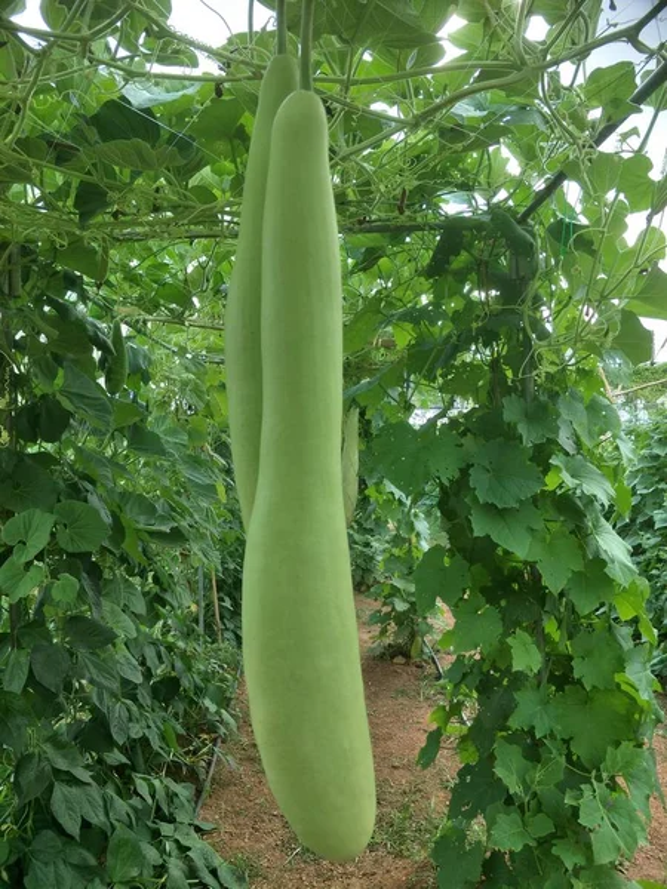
Is it the green leaf at x=137, y=154 or the small gourd fruit at x=248, y=291 that's farther from the camera? Answer in a sentence. The green leaf lies farther out.
Point x=334, y=577 vs the large green leaf at x=504, y=474: is the first one farther from the camera? no
Identify the one closer to the camera: the long green gourd at x=303, y=517 or point x=615, y=574. Reply in plain English. The long green gourd at x=303, y=517, by the look of it.
What distance is point x=283, y=359 from the camera at? Tell me briefly. Around 0.95 m.
How far is the large green leaf at x=504, y=474 located from the green leaf at x=137, y=154? Answer in a sentence. I get 1.01 m.
If you measured straight from the long green gourd at x=303, y=517 to the small gourd fruit at x=248, y=291 with a ruler, what would you get? Answer in a sentence. That's roughly 0.22 m.
What's the camera depth reading for point x=618, y=754? Tell me briefly. Roughly 2.33 m from the viewpoint.
